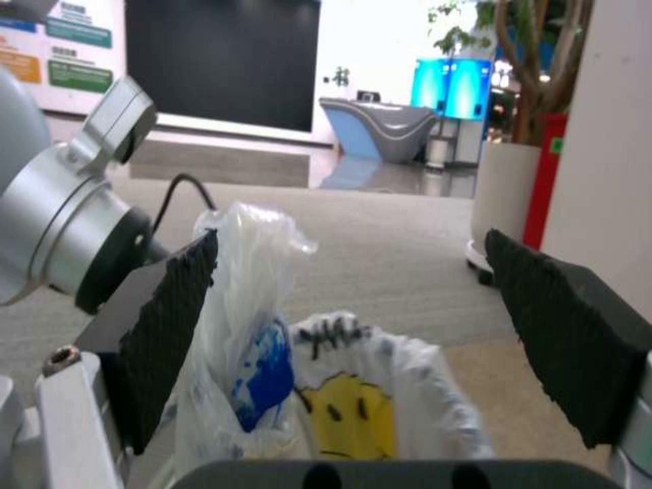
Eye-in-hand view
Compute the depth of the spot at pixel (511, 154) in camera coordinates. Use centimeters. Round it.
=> The spot at pixel (511, 154) has a depth from the camera of 138 centimeters.
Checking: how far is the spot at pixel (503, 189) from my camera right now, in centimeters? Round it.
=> Along the camera's viewing axis, the spot at pixel (503, 189) is 143 centimeters out.
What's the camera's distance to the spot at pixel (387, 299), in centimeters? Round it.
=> From the lens, the spot at pixel (387, 299) is about 132 centimeters away.
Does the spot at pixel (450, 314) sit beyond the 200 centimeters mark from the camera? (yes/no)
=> no
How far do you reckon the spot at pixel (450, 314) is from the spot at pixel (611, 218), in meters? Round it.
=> The distance of the spot at pixel (450, 314) from the spot at pixel (611, 218) is about 0.54 meters.
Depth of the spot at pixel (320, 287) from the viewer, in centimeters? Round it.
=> From the viewpoint of this photo, the spot at pixel (320, 287) is 133 centimeters away.
